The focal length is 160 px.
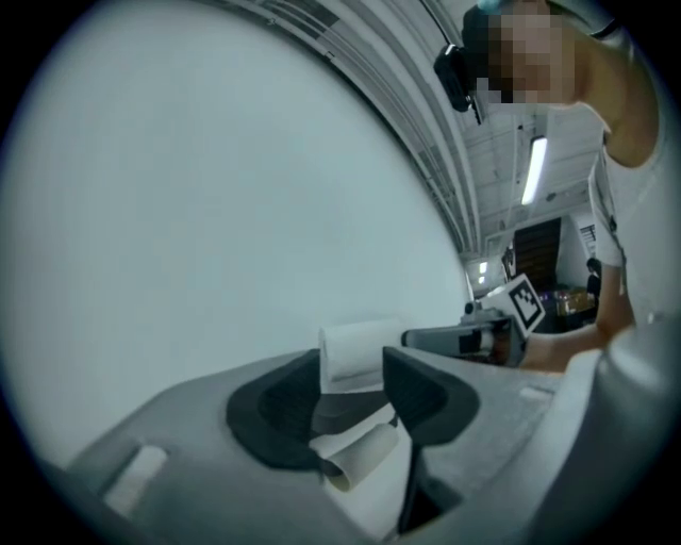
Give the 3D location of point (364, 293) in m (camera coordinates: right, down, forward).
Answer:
(0.042, 0.045, 0.310)

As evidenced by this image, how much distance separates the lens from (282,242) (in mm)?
204

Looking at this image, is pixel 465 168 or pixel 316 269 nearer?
pixel 316 269

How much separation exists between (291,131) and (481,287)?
618.2 cm

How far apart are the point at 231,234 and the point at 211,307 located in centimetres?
8.1

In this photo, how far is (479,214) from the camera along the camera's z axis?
1.990 metres

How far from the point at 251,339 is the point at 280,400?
4.49 inches

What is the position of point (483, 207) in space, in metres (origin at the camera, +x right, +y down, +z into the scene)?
(2.107, -0.950, 1.853)

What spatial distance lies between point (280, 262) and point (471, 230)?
10.579 ft

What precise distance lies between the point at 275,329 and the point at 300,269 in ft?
0.278

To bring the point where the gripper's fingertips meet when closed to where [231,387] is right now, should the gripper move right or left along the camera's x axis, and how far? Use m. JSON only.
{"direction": "left", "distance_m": 0.049}

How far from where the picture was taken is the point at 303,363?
0.079m

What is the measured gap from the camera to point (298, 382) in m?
0.072

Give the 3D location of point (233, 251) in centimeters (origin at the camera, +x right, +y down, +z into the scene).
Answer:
(-11.8, -2.0, 15.4)

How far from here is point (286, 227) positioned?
214 millimetres

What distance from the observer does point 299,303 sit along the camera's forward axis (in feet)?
0.655

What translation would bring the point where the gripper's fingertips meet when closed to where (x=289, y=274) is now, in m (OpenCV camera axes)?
(-0.076, -0.049, 0.091)

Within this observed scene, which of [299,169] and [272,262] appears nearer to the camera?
[272,262]

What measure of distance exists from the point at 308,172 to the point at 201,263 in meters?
0.243

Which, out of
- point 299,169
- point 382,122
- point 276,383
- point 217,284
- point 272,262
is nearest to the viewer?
point 276,383

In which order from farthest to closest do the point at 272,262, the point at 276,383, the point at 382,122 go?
1. the point at 382,122
2. the point at 272,262
3. the point at 276,383

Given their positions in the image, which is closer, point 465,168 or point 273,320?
point 273,320

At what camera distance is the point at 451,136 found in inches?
38.92

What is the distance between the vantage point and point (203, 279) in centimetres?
12.6

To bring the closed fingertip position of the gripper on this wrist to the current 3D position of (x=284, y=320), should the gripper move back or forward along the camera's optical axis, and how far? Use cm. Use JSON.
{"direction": "forward", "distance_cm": 6.8}

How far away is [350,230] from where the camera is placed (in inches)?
12.91

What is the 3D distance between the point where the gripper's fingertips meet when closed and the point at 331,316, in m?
0.127
